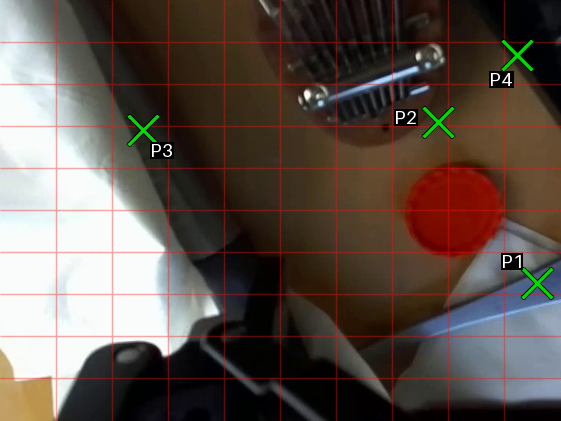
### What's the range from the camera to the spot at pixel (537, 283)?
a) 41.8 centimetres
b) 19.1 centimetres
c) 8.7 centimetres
b

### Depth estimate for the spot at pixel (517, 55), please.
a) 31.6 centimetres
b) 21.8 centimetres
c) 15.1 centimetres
c

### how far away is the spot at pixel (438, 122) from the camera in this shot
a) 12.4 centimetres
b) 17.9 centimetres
b

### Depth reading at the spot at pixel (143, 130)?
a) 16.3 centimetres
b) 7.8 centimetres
a

